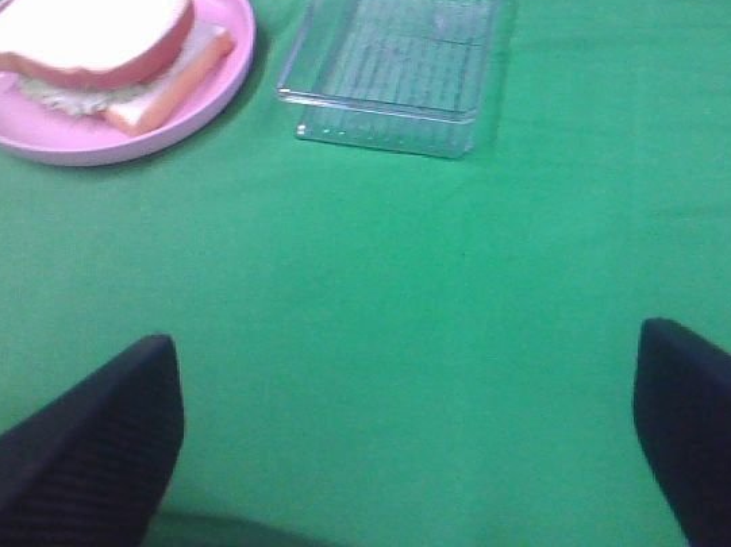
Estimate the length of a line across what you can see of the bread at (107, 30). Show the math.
Actual span ≈ 12.6 cm
Endpoints: (6, 7), (180, 47)
Span in the image = √((180 - 6)² + (47 - 7)²) = 179 px
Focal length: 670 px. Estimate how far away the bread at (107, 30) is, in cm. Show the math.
Depth = focal length · actual span / span in the image = 670 · 12.6 / 179 = 47.2 cm
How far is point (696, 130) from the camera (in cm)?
46.9
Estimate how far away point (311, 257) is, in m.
0.41
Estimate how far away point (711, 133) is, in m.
0.47
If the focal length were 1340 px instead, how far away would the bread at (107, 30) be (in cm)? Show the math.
Depth = focal length · actual span / span in the image = 1340 · 12.6 / 179 = 94.3 cm
